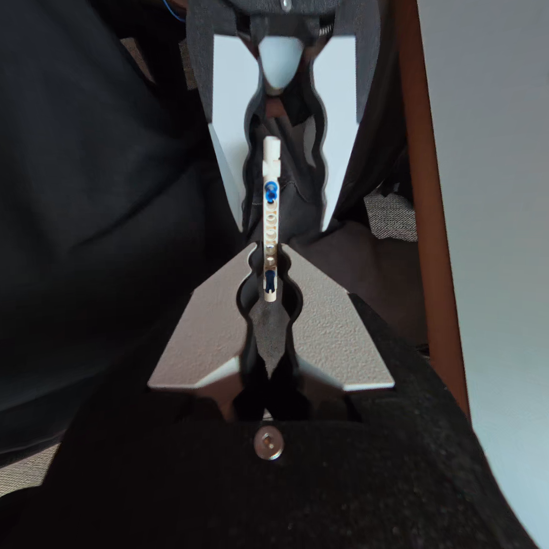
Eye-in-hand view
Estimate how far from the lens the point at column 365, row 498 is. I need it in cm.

About 4.3cm.

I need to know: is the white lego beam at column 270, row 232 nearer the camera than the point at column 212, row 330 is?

no

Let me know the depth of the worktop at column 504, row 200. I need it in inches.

About 4.9in from the camera.

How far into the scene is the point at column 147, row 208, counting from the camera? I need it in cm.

Looks like 17.1cm.

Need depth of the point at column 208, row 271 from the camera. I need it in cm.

Around 19.2cm.

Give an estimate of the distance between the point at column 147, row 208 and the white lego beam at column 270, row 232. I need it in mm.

Close to 99mm.

